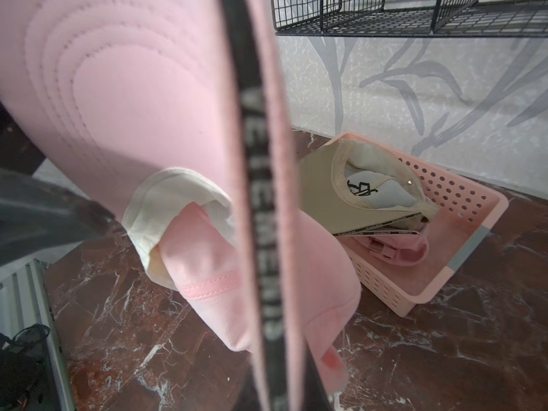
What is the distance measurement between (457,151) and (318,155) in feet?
1.02

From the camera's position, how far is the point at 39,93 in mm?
92

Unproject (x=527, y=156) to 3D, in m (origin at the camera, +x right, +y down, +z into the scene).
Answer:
(0.446, -0.080, 0.394)

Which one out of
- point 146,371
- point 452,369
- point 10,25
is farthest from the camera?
point 146,371

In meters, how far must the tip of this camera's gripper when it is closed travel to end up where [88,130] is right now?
0.12

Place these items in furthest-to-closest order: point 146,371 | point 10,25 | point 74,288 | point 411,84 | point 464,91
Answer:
point 74,288 > point 411,84 > point 464,91 > point 146,371 > point 10,25

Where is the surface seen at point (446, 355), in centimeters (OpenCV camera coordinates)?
(21.9, 17.7, 28.6)

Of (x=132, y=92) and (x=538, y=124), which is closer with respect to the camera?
(x=132, y=92)

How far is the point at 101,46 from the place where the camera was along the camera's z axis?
8.2 centimetres

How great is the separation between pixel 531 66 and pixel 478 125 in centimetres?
10.0

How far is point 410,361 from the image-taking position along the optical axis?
11.43 inches

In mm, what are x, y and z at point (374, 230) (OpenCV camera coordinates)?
(134, 31, 304)

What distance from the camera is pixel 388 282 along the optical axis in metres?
0.28

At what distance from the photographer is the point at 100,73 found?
8.7cm

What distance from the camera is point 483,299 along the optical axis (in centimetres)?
31.3

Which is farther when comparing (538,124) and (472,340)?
(538,124)

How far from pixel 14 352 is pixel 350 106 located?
0.81 m

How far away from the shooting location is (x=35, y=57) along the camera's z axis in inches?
3.35

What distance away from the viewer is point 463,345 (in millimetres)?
287

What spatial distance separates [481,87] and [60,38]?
540 millimetres

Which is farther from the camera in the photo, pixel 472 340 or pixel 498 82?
pixel 498 82

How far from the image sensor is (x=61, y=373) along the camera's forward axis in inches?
15.46

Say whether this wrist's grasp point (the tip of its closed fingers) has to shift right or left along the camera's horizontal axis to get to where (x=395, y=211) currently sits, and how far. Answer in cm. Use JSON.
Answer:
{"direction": "right", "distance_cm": 16.4}

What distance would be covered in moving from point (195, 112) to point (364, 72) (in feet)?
1.74

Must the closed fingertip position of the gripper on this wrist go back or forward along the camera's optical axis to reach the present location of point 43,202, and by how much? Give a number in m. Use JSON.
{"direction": "back", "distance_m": 0.033}

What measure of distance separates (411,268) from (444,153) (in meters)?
0.28

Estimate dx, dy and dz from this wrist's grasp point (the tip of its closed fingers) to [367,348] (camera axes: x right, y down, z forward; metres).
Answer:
(0.124, 0.131, 0.215)
